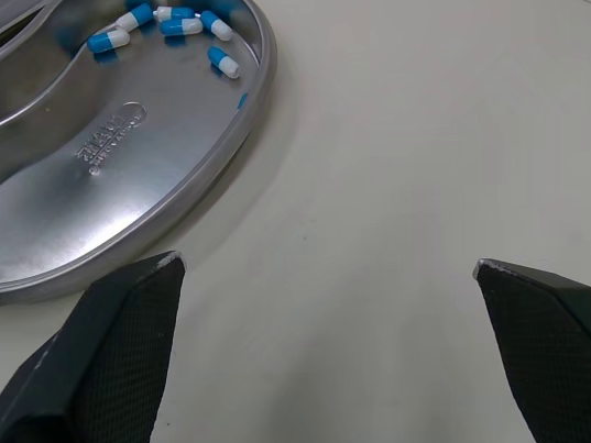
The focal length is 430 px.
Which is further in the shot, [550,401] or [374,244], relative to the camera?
[374,244]

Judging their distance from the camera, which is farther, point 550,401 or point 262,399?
point 262,399

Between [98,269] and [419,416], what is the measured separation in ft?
0.369

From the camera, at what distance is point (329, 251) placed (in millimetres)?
163

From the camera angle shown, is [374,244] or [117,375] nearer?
[117,375]

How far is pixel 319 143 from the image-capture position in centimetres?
18.9

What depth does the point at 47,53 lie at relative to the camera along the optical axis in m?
0.197

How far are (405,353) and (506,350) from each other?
0.172 feet

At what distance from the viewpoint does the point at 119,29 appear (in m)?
0.215

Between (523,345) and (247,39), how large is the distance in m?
0.187

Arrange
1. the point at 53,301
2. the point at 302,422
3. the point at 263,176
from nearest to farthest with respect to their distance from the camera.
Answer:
the point at 302,422 → the point at 53,301 → the point at 263,176

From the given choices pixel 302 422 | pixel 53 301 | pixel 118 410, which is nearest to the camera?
pixel 118 410

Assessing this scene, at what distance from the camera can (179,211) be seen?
15.6cm

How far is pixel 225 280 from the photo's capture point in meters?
0.158

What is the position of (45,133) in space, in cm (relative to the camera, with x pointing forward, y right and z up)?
(19.2, -11.1, 3.9)

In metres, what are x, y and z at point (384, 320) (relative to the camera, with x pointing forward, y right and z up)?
(0.146, 0.031, -0.034)

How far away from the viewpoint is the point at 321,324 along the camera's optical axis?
14.8cm

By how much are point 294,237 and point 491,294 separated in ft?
0.278

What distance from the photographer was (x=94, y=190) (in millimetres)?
180

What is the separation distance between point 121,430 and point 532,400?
7.2 centimetres

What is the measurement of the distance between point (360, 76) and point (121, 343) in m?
0.177

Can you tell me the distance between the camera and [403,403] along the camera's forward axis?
0.128 meters

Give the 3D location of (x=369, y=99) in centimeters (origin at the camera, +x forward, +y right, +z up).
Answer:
(20.1, 3.4, 5.6)
